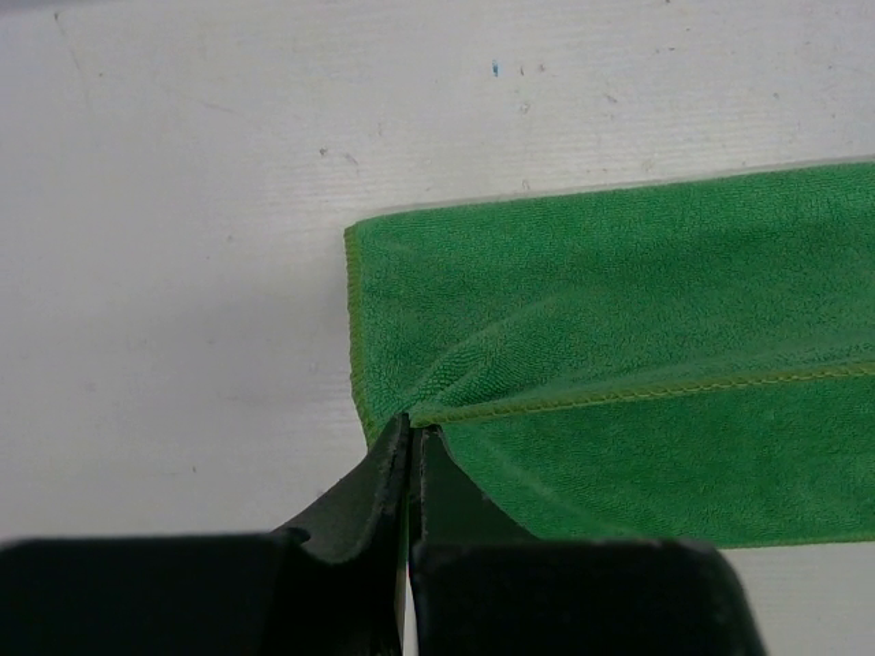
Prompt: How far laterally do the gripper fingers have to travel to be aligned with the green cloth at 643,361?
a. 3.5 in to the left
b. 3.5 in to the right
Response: b.

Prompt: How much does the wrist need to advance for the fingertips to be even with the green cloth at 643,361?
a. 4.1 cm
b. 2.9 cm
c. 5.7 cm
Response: c.

